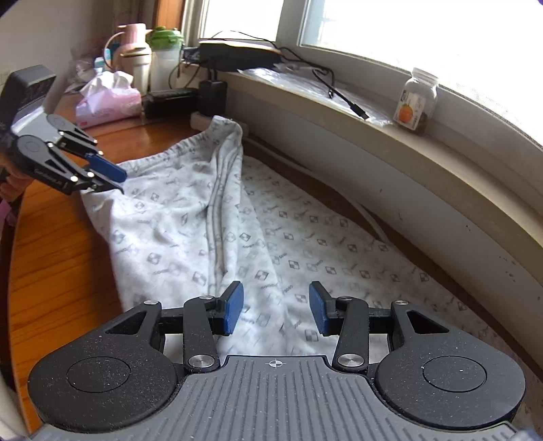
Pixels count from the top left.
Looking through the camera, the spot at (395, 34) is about 28.7 cm away.
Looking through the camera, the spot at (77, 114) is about 38.4 cm away.
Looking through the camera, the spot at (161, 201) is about 24.4 cm away.
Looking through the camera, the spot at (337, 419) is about 3.8 cm away.
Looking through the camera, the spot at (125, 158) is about 32.0 cm away.
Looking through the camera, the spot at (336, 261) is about 22.6 cm away.
